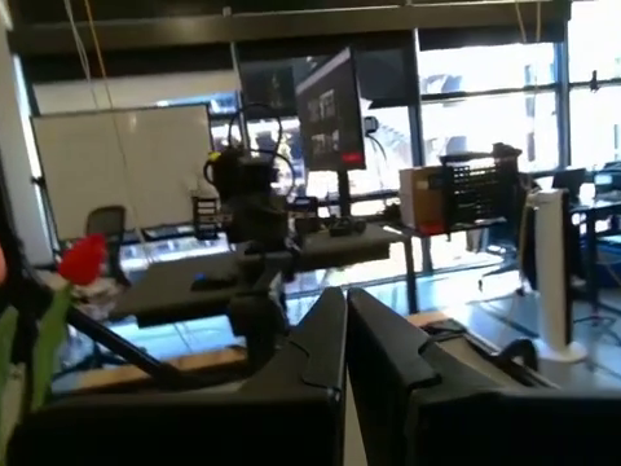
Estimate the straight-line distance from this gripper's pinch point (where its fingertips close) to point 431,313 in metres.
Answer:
0.848

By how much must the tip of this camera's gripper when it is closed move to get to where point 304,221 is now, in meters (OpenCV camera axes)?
(-0.019, -0.035, 0.520)

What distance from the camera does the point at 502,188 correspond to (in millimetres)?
2400

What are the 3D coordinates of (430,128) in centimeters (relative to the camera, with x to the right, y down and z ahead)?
(105.5, -91.8, 369.0)

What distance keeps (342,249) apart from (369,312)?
3.306 feet

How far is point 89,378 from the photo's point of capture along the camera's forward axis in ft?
2.533

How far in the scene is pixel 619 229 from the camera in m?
3.450

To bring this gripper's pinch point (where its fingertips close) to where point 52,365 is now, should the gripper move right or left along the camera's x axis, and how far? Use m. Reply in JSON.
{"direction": "left", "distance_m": 0.222}

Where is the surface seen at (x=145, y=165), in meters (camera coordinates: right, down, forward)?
(-1.193, -0.492, 3.031)

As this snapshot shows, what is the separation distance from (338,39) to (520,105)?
1768 mm

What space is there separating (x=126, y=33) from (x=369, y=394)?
3.789 metres

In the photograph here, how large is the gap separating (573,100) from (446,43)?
1.320 m

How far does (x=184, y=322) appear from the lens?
3.407 ft

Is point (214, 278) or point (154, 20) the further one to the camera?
point (154, 20)

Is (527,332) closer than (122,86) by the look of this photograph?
Yes

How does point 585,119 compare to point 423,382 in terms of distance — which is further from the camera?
point 585,119

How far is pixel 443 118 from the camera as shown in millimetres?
3696

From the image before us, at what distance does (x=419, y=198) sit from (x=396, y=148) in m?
1.370

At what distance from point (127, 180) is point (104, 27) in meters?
1.232

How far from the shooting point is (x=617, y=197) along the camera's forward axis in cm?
317.1

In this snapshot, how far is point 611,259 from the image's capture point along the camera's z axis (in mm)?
3147

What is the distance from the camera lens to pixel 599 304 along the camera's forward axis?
2888mm

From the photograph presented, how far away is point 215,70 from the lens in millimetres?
3407

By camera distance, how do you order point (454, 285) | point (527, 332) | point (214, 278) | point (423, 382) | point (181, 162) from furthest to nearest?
point (454, 285) → point (181, 162) → point (527, 332) → point (214, 278) → point (423, 382)

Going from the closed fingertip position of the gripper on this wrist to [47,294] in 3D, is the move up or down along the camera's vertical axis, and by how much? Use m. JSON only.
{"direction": "down", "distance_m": 0.075}

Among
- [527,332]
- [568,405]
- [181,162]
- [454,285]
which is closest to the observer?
[568,405]

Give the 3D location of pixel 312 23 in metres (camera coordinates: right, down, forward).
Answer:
(0.016, -1.731, 3.460)
